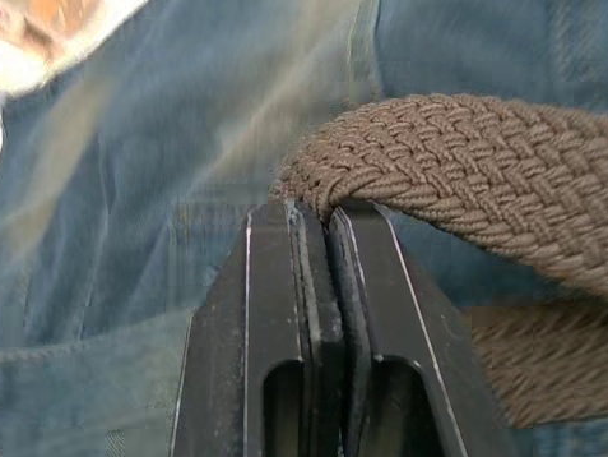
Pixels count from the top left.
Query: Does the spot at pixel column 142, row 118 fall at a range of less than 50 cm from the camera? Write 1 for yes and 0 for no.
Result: 1
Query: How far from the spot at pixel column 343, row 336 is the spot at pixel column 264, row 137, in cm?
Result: 15.0 cm.
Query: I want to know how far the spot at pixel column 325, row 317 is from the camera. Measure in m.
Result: 0.065 m.
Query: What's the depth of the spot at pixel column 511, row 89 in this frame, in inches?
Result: 5.6 in.
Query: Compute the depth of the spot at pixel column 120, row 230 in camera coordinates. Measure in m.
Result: 0.266 m.
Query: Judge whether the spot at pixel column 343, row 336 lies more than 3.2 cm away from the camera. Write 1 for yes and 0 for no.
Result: 1
